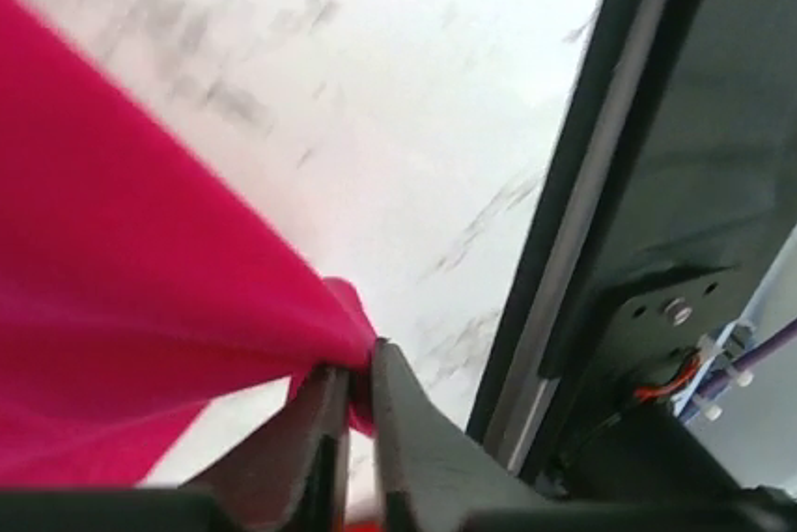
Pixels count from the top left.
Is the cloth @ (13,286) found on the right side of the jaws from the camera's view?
No.

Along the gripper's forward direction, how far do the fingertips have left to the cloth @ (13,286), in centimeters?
About 1.3 cm.

